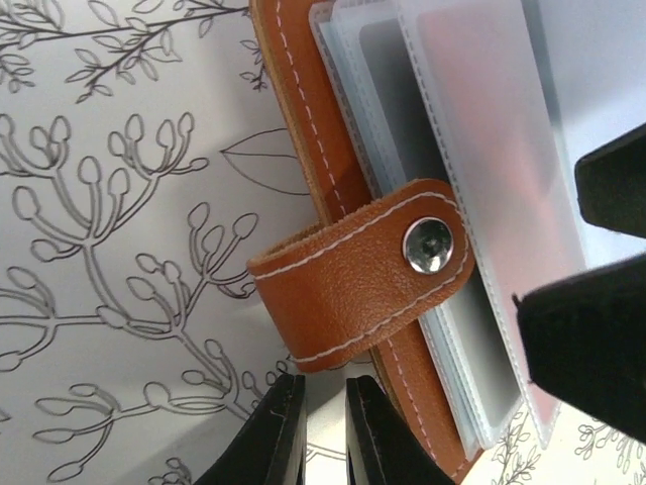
Tell me if the spot at (468,387) is farther away than the spot at (580,451). -> no
How far away from the viewer does the spot at (106,434) sit (inches)? -> 3.2
For the log: distance between the spot at (468,387) and the spot at (513,259) (inches)? -> 1.1
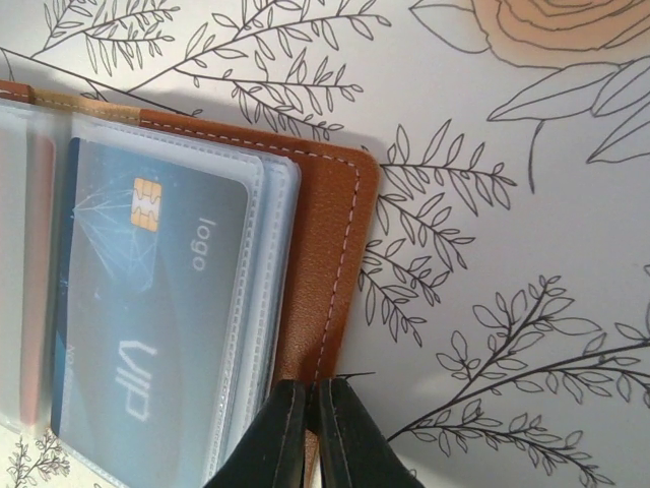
Tell me if the spot at (526,93) is farther away than the spot at (53,110). -> no
How far away from the viewer does the spot at (642,411) sit (inches)? -> 2.9
For the log: distance between the spot at (642,411) and the spot at (374,267) (inches)? -> 2.0
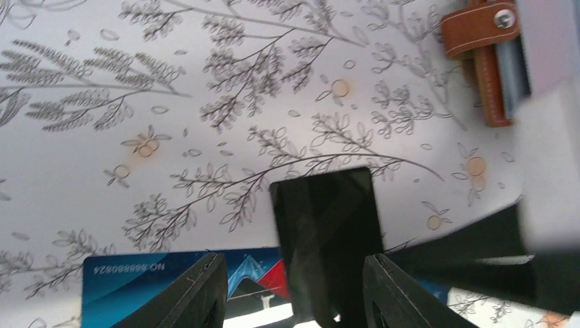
Tell me if the spot at (459,221) is farther away than the spot at (61,298). -> yes
How far away from the viewer does the spot at (290,196) sit (inches)? -> 5.6
For the log: distance between the spot at (99,114) and the spot at (299,262) (inches)? -> 4.3
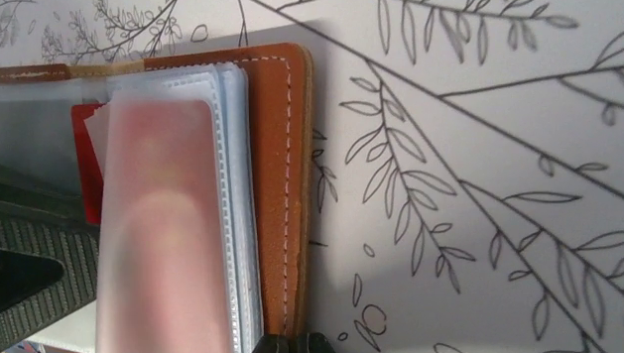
Tell me if the spot at (488,240) is farther away than the spot at (35,129). -> no
How far away from the viewer does the spot at (535,161) sit (inches)? -> 2.5
For the log: distance between the spot at (460,141) and the spot at (197,148) (inches)? -> 2.2
